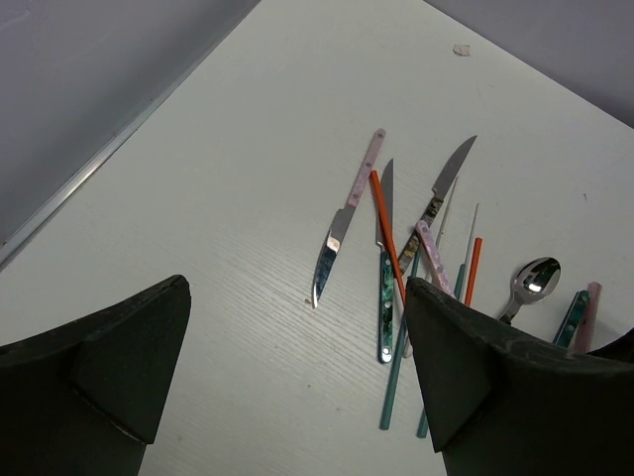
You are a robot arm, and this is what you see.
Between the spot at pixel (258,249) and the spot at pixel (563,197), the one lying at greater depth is the spot at pixel (563,197).
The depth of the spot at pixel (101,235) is 0.372 m.
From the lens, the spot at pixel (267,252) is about 0.398 m away.
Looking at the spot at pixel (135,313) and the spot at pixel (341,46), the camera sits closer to the spot at pixel (135,313).
